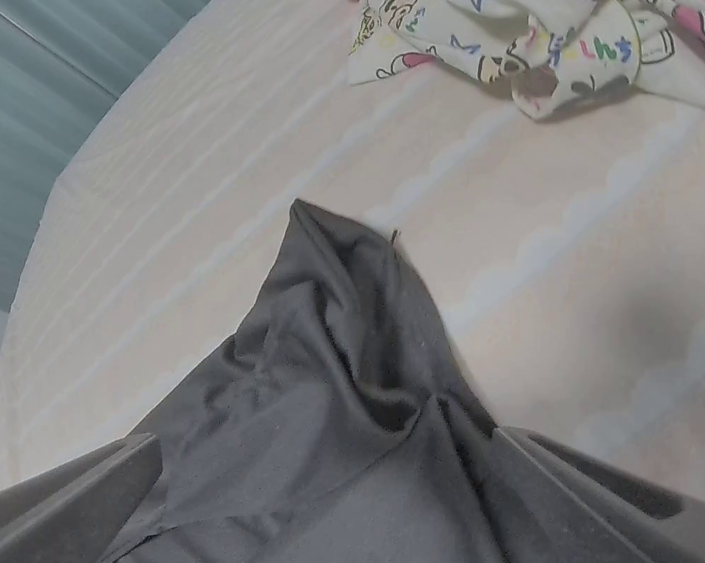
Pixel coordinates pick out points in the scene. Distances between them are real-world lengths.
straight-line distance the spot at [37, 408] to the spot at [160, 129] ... 0.481 m
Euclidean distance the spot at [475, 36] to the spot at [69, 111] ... 1.691 m
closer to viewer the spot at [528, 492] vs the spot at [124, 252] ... the spot at [528, 492]
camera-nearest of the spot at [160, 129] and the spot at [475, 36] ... the spot at [475, 36]
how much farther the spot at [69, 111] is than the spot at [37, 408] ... 0.753 m
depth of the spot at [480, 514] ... 0.117 m
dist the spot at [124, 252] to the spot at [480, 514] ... 0.446 m
